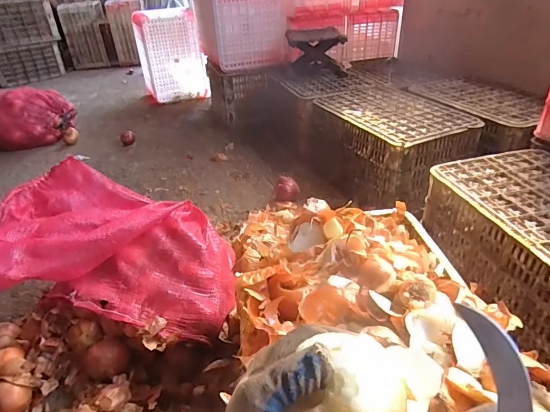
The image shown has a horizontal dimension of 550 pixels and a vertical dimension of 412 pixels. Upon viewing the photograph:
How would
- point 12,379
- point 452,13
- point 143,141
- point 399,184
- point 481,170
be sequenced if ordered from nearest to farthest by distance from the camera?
point 12,379 → point 481,170 → point 399,184 → point 452,13 → point 143,141

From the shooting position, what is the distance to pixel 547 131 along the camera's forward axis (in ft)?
3.551

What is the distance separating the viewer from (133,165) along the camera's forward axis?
1.801 metres

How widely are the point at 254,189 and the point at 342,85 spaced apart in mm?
601

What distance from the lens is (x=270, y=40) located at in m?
1.971

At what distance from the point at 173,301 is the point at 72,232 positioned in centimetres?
27.8

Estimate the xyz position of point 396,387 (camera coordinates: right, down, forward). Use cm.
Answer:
(7.9, 11.8, 25.3)

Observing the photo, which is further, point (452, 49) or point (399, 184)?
point (452, 49)

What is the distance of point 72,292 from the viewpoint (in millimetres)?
851

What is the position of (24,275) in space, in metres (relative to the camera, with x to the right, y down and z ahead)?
(-0.515, 0.143, 0.799)

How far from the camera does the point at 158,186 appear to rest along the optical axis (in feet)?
5.220

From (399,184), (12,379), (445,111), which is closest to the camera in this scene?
(12,379)

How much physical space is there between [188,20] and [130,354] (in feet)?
7.631

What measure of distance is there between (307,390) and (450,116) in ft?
4.075

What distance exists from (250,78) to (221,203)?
0.878 m

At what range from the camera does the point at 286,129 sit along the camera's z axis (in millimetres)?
2028

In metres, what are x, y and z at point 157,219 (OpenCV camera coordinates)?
(-0.282, 0.033, 0.927)

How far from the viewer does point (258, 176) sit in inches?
63.85

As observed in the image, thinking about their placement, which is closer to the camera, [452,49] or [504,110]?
[504,110]

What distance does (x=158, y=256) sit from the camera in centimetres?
90.1

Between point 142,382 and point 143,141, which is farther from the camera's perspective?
point 143,141

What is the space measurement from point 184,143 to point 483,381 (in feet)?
5.965

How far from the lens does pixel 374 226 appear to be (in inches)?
28.39
